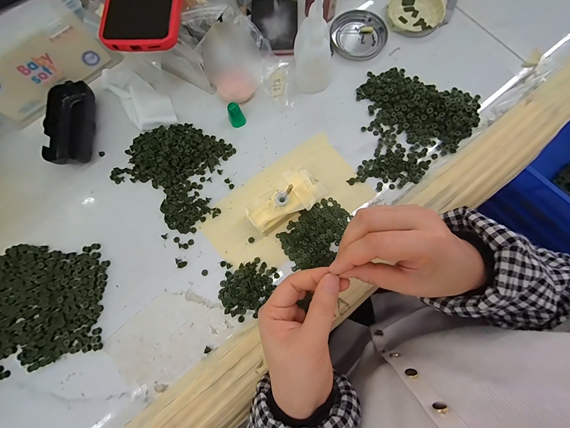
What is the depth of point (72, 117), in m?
0.309
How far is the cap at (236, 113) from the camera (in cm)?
31.6
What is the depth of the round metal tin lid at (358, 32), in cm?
35.3
